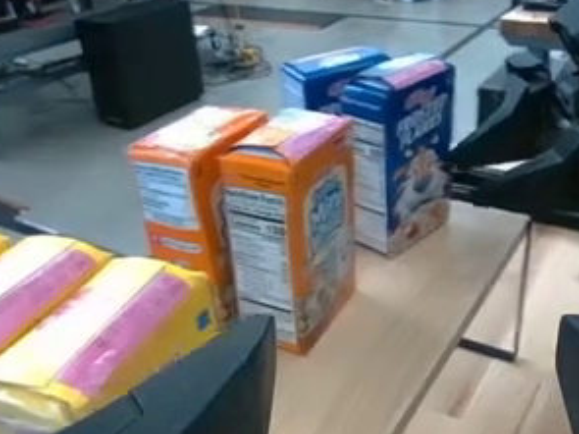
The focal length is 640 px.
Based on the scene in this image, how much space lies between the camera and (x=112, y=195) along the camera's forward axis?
2894mm

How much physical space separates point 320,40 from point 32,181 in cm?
237.1

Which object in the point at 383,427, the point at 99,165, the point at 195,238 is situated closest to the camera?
the point at 383,427

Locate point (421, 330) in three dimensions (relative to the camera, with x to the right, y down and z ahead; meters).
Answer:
(0.079, 0.068, 0.373)

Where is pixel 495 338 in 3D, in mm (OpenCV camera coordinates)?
(192, 113, 570)

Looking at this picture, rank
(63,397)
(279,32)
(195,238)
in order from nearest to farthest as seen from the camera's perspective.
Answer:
(63,397)
(195,238)
(279,32)

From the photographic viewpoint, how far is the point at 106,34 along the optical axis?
3.367 meters

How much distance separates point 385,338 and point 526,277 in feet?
1.046

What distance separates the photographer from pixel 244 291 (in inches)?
14.19

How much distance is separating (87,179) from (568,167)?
9.576 feet

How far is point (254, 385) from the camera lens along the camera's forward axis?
0.091m

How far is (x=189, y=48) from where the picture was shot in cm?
372.3

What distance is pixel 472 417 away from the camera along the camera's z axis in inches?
19.52

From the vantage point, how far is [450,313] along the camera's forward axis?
383 mm

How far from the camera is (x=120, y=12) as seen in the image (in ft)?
11.384

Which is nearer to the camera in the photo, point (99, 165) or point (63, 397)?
point (63, 397)

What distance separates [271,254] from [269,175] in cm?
4.6

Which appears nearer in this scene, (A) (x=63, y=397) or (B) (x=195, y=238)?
(A) (x=63, y=397)

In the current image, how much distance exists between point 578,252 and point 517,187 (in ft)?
1.172

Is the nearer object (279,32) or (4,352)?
(4,352)

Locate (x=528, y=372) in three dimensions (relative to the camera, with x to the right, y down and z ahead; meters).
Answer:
(0.208, 0.135, 0.529)

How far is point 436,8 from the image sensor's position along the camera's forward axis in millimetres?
5252

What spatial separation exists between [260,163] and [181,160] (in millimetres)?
42
